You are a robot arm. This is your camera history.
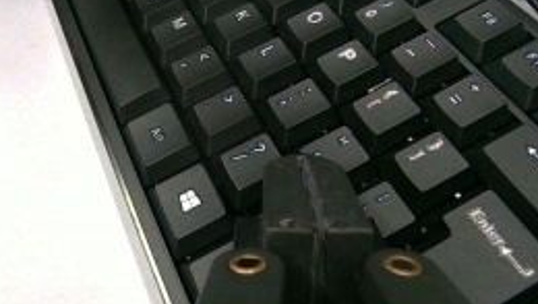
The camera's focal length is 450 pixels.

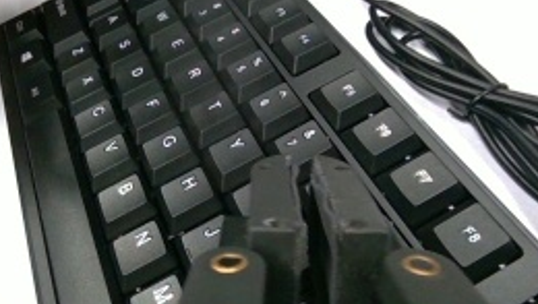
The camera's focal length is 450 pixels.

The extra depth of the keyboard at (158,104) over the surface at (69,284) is 3 cm.
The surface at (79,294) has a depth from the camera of 13 cm.
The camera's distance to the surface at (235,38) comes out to 17 cm.
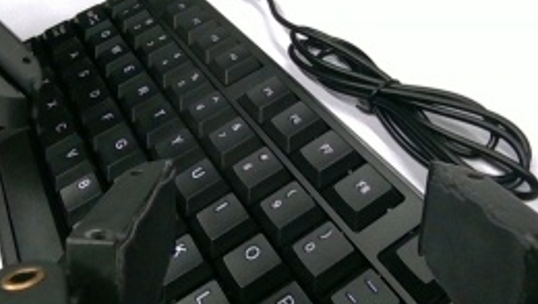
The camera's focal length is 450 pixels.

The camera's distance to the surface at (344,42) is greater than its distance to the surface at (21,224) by 5 cm.
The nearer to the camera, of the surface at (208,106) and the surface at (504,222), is the surface at (504,222).
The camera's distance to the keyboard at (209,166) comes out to 16 cm.
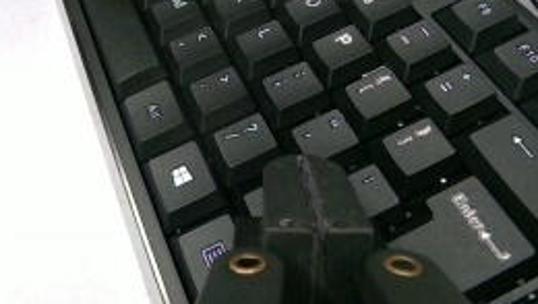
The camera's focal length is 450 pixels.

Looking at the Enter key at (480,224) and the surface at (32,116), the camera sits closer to the Enter key at (480,224).
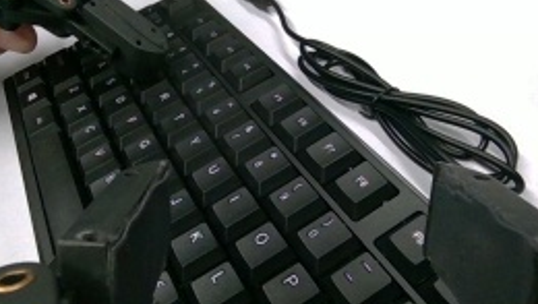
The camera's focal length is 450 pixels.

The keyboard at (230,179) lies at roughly 17 cm from the camera.
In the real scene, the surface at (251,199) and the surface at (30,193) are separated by 10 cm, point to point.
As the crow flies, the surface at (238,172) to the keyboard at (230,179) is 1 cm.
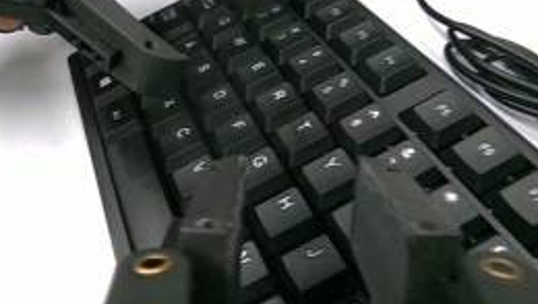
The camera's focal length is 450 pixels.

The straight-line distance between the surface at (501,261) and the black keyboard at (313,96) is 11 cm.
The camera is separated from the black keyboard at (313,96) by 16 cm.
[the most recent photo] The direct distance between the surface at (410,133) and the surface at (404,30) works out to 8 cm.
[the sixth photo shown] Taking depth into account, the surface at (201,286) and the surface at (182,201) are 8 cm apart.
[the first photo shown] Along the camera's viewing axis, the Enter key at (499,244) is 10 cm out.
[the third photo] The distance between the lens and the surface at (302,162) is 15 cm.
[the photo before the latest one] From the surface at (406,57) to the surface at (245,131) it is 10 cm.
